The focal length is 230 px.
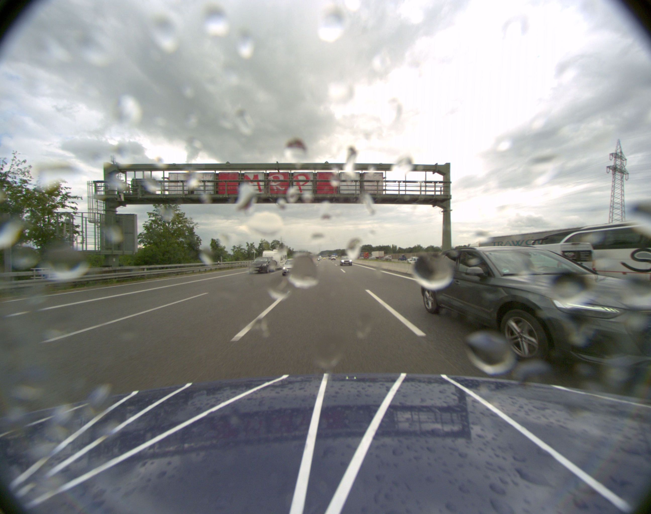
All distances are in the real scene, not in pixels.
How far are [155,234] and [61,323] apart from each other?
40.9 m

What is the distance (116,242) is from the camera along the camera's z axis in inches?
688

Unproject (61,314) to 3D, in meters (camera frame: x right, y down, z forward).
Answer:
(-8.70, 1.78, 7.49)

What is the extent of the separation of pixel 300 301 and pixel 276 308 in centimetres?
121

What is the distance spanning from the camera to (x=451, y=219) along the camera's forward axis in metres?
16.8

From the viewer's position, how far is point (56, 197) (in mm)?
25257

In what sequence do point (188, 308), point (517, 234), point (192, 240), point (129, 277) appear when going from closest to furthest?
1. point (188, 308)
2. point (129, 277)
3. point (517, 234)
4. point (192, 240)

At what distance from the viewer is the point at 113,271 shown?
16.1 meters

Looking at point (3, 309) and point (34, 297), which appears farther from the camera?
point (34, 297)

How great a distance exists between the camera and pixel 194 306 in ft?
27.0

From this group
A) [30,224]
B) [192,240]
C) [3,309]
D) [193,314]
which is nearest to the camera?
[193,314]

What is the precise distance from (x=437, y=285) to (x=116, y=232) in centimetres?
2242

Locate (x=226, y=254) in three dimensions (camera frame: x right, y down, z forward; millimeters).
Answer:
(-28618, -1537, 65564)

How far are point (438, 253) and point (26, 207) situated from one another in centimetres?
8924

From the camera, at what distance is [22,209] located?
27.8 metres

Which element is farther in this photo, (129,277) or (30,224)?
(30,224)

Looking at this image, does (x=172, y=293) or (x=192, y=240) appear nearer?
(x=172, y=293)

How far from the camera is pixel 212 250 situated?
2506 inches

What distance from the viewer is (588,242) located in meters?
12.4

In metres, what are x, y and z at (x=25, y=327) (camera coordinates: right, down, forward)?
(-8.03, 1.82, 6.10)

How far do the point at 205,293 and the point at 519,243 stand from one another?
97.5ft

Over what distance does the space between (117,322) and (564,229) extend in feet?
97.5

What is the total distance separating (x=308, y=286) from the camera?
1264 cm
